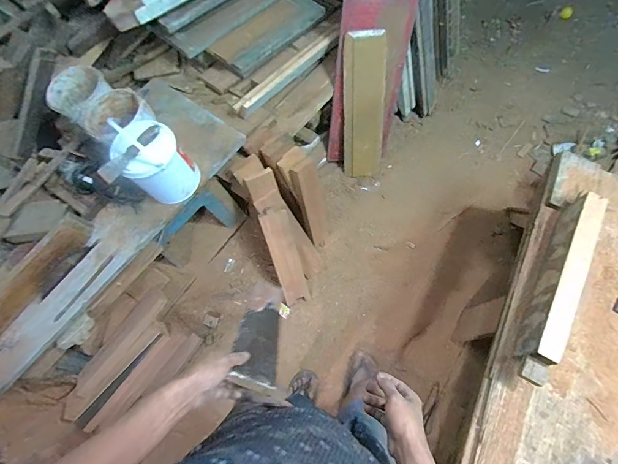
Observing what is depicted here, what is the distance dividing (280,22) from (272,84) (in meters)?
0.30

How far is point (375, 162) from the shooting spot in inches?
67.16

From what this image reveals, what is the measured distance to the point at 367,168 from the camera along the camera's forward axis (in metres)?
1.68

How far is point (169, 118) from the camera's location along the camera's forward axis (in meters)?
1.22

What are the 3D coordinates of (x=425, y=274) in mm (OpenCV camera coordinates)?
(551, 199, 1571)

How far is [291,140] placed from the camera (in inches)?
55.13

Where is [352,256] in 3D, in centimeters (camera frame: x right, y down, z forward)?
(20.9, 11.7, 160.1)

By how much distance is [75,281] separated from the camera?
1.09 meters

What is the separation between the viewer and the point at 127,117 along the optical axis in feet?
3.76

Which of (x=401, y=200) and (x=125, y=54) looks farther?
(x=401, y=200)

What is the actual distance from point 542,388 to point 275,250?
992 mm

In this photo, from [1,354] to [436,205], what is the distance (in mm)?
1768

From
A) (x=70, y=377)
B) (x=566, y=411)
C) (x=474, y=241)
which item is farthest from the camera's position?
(x=474, y=241)

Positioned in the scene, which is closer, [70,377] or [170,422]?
[170,422]

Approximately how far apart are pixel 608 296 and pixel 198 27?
5.438 feet

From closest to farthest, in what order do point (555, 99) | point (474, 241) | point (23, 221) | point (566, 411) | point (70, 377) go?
1. point (566, 411)
2. point (23, 221)
3. point (70, 377)
4. point (474, 241)
5. point (555, 99)

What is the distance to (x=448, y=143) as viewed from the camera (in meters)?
1.82

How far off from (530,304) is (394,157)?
1.14 m

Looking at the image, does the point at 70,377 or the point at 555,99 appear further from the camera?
the point at 555,99

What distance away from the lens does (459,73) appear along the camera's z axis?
6.413 ft

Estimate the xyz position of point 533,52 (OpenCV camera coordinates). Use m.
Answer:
(1.431, -1.140, 2.108)

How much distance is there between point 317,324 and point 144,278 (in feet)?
2.46

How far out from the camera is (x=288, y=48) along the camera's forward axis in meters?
1.49
